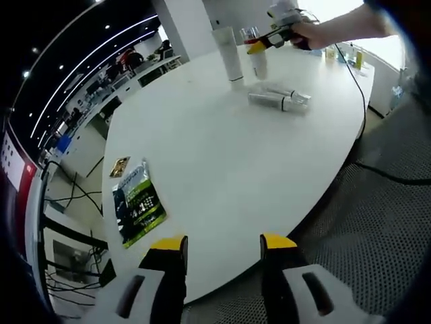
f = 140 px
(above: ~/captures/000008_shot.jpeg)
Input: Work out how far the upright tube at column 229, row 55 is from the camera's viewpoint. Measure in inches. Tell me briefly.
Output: Approximately 10.3 in.
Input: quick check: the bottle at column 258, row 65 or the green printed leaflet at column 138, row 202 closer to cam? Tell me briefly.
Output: The green printed leaflet is nearer.
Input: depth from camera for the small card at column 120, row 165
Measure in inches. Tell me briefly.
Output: Somewhere near 12.1 in.
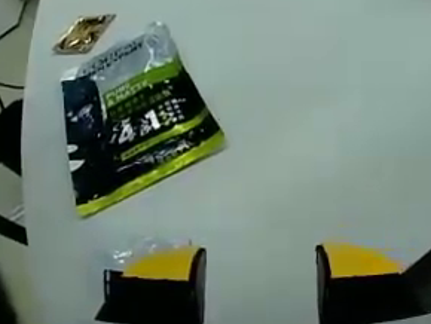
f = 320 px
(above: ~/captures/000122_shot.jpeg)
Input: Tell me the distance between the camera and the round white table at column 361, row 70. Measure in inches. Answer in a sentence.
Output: The camera is 7.8 in from the round white table at column 361, row 70.
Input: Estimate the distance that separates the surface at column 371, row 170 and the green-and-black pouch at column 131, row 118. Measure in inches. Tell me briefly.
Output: Approximately 6.6 in.
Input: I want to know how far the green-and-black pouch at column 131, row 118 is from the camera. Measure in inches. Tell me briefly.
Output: I'd say 9.0 in.
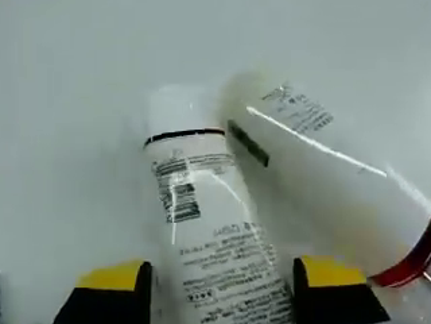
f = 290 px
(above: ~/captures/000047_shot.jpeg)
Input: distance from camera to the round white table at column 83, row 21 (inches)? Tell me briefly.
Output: Depth: 9.4 in.
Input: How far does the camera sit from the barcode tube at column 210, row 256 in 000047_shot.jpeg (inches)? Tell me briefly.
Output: Depth: 4.1 in.
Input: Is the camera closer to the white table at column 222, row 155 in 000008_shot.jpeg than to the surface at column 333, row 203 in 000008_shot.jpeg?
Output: no
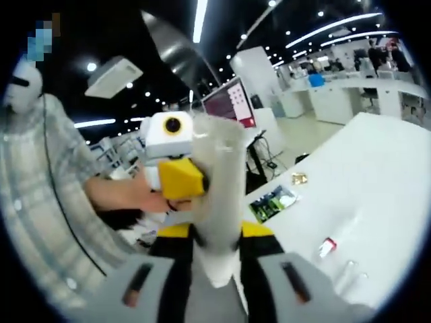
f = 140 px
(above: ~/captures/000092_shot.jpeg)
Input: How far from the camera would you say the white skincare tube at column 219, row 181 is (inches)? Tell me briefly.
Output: About 3.2 in.
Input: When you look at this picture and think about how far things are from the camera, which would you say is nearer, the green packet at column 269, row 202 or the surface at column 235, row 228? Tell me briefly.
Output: The closer one is the surface at column 235, row 228.
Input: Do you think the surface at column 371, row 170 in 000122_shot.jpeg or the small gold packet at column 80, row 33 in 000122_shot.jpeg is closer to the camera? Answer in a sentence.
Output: The closer one is the surface at column 371, row 170 in 000122_shot.jpeg.
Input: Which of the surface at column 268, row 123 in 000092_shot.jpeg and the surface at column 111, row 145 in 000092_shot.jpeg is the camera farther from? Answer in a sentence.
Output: The farther one is the surface at column 111, row 145 in 000092_shot.jpeg.
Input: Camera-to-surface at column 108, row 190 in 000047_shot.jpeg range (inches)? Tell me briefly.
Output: 5.7 in or so.
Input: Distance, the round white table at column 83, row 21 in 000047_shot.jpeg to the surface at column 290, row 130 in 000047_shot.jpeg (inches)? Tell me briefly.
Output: I'd say 9.4 in.
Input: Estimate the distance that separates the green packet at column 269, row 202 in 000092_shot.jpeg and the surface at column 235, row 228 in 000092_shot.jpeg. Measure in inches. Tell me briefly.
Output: They're about 15.8 in apart.
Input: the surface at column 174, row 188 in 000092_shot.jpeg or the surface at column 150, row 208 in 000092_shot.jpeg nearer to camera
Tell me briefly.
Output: The surface at column 174, row 188 in 000092_shot.jpeg is closest.
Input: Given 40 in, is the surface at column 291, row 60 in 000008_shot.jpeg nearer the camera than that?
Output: yes
